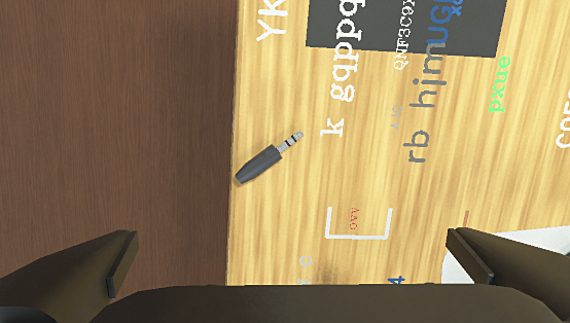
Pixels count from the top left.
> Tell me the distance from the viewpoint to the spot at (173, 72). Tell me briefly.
Its depth is about 1070 mm.
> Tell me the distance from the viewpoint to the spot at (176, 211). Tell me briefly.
Its depth is about 1168 mm.
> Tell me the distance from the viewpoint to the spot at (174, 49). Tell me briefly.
Its depth is about 1056 mm.
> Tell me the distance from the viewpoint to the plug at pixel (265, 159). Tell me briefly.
Its depth is about 198 mm.
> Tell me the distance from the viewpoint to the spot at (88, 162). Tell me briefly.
Its depth is about 1099 mm.
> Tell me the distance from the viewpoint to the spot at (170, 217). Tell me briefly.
Its depth is about 1171 mm.
